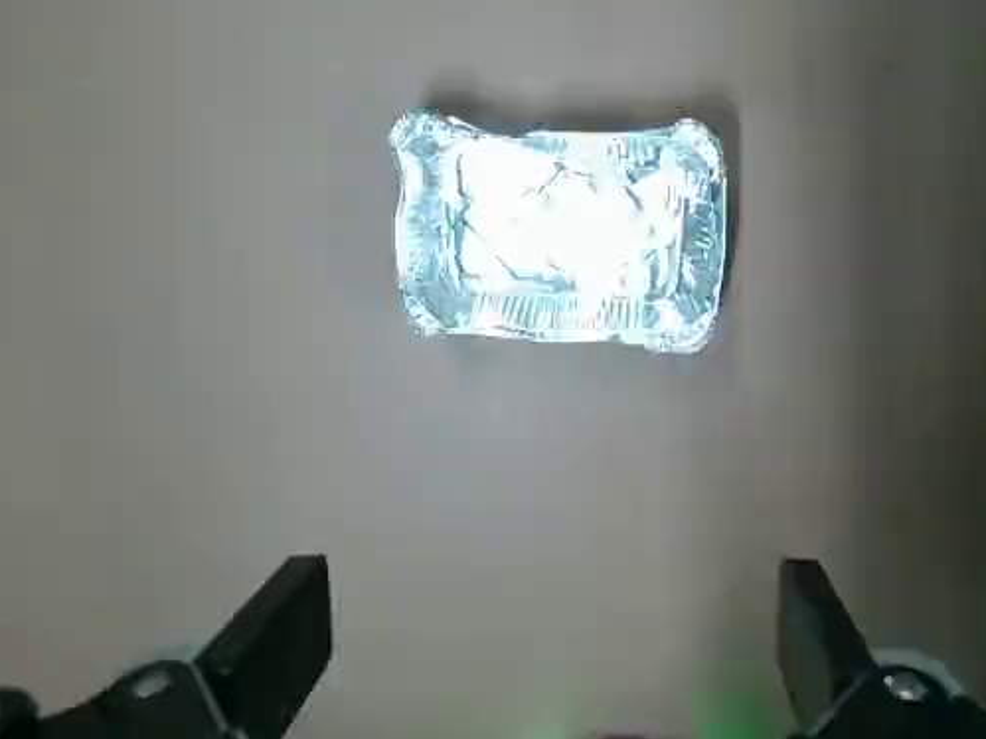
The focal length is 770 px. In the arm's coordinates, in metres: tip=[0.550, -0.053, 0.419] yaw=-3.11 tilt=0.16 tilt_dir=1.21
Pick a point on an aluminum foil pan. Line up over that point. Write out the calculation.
Aluminum foil pan: pixel (542, 234)
Spot straight below the gripper: (632, 239)
Gap right in the picture ≈ -0.066 m
Gap up in the picture ≈ 0.003 m
Picture right, in the arm's axes = (cos(yaw), sin(yaw)) = (cos(-3.11), sin(-3.11)) = (-1.000, -0.032)
Picture up, in the arm's axes = (-sin(yaw), cos(yaw)) = (0.032, -1.000)
Move = gap right × picture right + gap up × picture up = -0.066 × (-1.000, -0.032) + 0.003 × (0.032, -1.000) = (0.066, -0.001) m
Goal = tip + move = (0.550, -0.053) + (0.066, -0.001) = (0.616, -0.054) m
Distance to move = √(0.066² + (-0.001)²) = 0.066 m
Lined up before moving (within 0.02 m)? 0.066 ≥ 0.02, so no
